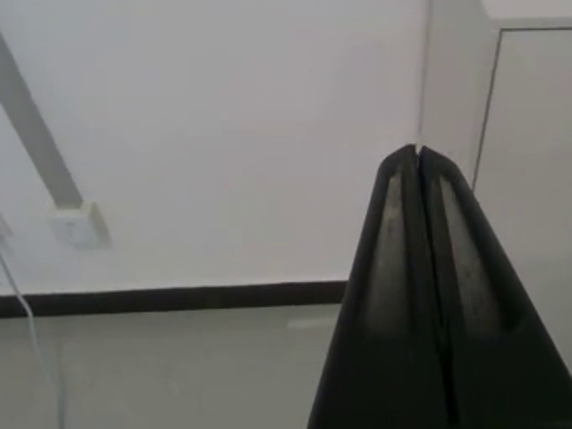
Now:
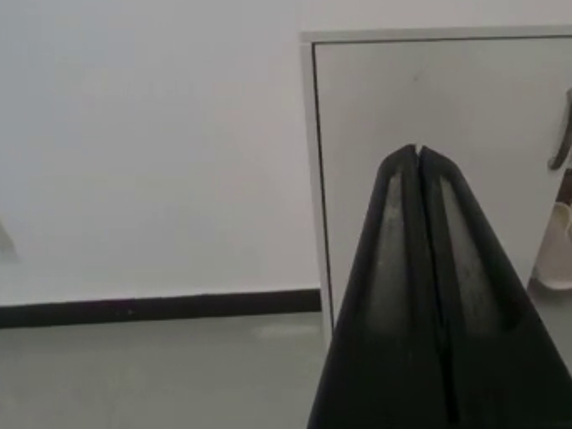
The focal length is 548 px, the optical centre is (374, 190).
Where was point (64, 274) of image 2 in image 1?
[155, 261]
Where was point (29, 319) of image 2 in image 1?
[116, 305]
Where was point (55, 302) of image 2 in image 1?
[144, 289]
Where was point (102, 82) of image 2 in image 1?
[217, 72]
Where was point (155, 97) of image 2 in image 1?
[266, 87]
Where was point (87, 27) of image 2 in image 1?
[210, 17]
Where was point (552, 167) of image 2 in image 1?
out of view
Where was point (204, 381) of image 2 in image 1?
[290, 367]
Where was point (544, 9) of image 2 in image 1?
out of view
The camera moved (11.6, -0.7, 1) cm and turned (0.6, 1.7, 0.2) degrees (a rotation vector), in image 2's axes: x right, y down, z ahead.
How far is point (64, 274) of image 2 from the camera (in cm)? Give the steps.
In image 1: (155, 261)
Lens distortion: small
Corrected for the turn = (155, 261) rotated by (-0.6, -1.7, -0.2) degrees = (136, 269)
Parallax in x = 136 - 64 = 72 px
Pixels from centre = 136 - 374 = -238 px
Depth = (focal length * move right - pixels from centre * move ahead) / parallax = (548 * 11.6 - (-238) * 1) / 72 = (6356.8 - (-238)) / 72 = 6594.8 / 72 = 91.6 cm
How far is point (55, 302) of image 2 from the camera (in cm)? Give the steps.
In image 1: (144, 289)
Lens distortion: small
Corrected for the turn = (144, 289) rotated by (-0.6, -1.7, -0.2) degrees = (125, 297)
Parallax in x = 125 - 55 = 70 px
Pixels from centre = 125 - 374 = -249 px
Depth = (focal length * move right - pixels from centre * move ahead) / parallax = (548 * 11.6 - (-249) * 1) / 70 = (6356.8 - (-249)) / 70 = 6605.8 / 70 = 94.4 cm
